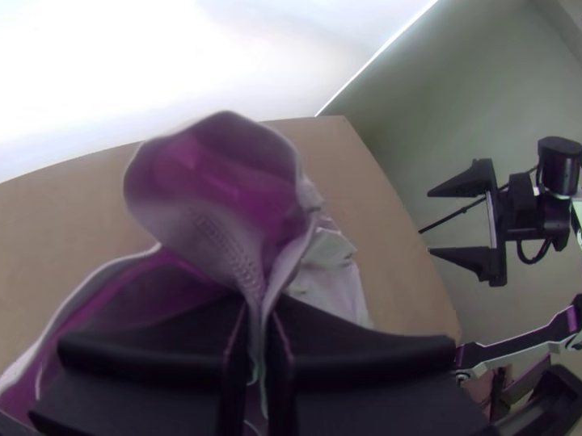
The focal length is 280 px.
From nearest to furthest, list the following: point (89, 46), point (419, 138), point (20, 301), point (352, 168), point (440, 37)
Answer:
point (20, 301) < point (89, 46) < point (352, 168) < point (440, 37) < point (419, 138)

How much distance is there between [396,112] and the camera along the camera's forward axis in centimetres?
175.1

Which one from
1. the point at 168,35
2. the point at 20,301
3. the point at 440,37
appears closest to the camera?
the point at 20,301

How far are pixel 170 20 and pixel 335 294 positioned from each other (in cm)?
56.8

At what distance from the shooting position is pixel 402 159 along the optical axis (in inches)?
72.61

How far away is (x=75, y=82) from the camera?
1.210 ft

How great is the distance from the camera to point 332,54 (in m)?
0.774

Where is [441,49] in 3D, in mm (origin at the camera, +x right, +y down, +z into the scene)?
(963, -1021, 1299)

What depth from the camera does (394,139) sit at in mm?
1842

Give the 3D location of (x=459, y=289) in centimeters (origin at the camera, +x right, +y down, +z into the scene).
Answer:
(125.7, 50.7, 173.6)

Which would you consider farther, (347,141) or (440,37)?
(440,37)

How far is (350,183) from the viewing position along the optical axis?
623 millimetres

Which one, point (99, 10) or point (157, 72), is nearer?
point (99, 10)

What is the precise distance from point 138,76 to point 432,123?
173.2 centimetres

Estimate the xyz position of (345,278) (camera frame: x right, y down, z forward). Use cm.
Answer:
(8.7, 9.3, 42.4)

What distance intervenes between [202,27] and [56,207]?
1.464 ft

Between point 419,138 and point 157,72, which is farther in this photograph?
point 419,138

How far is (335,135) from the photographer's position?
2.236 feet

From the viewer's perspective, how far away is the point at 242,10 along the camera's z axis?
467mm

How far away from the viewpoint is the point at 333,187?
0.577m

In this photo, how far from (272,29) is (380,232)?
0.545m

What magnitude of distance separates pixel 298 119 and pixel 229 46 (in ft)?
0.789

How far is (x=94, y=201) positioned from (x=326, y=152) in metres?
0.483
